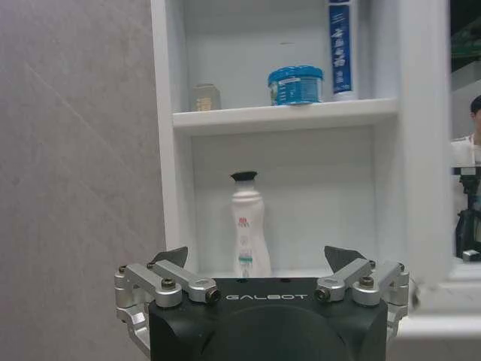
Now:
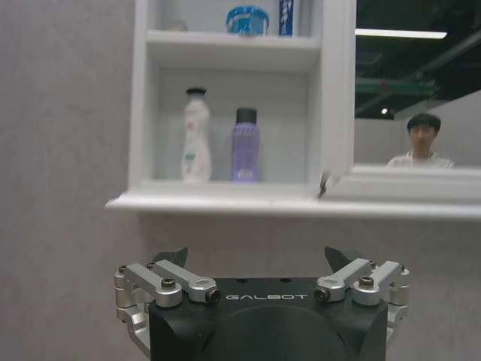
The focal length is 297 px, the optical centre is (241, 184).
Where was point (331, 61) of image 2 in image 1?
[417, 132]
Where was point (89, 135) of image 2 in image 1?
[120, 221]
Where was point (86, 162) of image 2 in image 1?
[119, 252]
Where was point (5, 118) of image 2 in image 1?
[30, 209]
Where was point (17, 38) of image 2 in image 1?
[32, 119]
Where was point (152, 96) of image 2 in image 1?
[186, 181]
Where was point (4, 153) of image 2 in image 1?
[33, 247]
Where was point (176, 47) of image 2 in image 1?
[209, 126]
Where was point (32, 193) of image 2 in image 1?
[67, 289]
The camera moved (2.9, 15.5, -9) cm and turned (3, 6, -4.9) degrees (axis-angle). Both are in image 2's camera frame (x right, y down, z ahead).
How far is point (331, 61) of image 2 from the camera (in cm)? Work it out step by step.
Same point in image 1: (417, 132)
Lens distortion: small
With the camera's turn undone = (417, 132) rotated by (-3, -6, 4.9) degrees = (379, 163)
Shift in y = 163 - 61 = 102 px
Pixels from centre = 163 - 184 = -21 px
Depth = (focal length * move down - pixels from centre * move ahead) / shift = (297 * 15.5 - (-21) * (-9)) / 102 = (4603.5 - 189) / 102 = 4414.5 / 102 = 43.3 cm
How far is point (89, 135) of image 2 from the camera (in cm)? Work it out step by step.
Same point in image 1: (120, 221)
Lens distortion: small
With the camera's turn undone = (120, 221) rotated by (-3, -6, 4.9) degrees = (77, 227)
Shift in y = 227 - 135 = 92 px
Pixels from centre = 227 - 184 = 43 px
Depth = (focal length * move down - pixels from centre * move ahead) / shift = (297 * 15.5 - 43 * (-9)) / 92 = (4603.5 - (-387)) / 92 = 4990.5 / 92 = 54.2 cm
